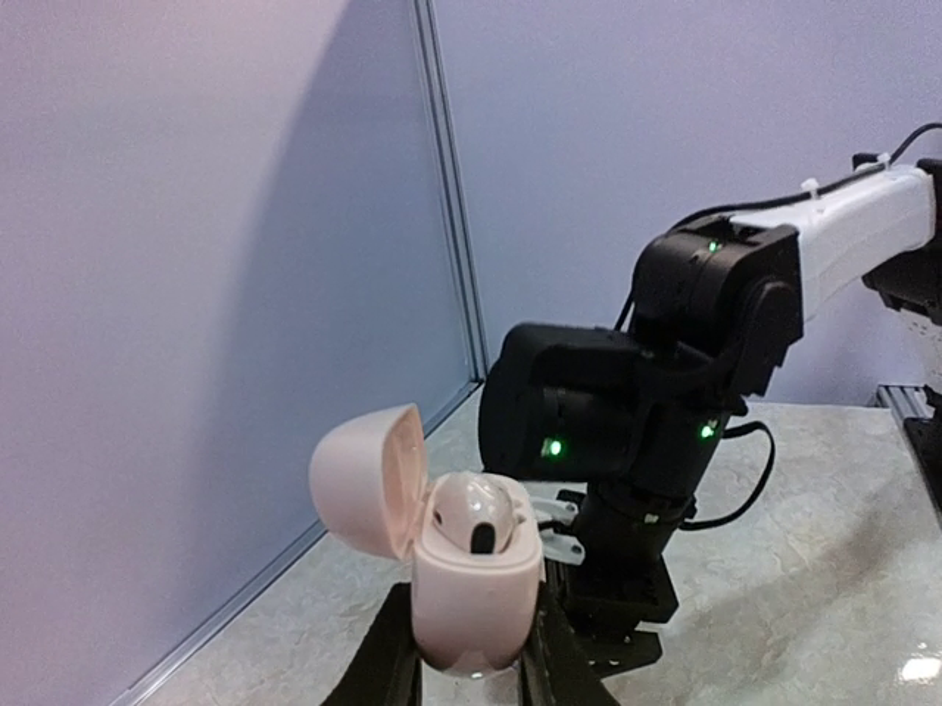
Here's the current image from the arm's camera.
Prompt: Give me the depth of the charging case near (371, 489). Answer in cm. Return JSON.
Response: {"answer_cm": 6.9}

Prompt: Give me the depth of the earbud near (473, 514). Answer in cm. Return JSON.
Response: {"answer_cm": 7.2}

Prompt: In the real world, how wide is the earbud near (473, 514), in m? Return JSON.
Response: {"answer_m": 0.012}

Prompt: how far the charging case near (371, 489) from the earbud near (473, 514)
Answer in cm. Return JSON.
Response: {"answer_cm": 1.5}

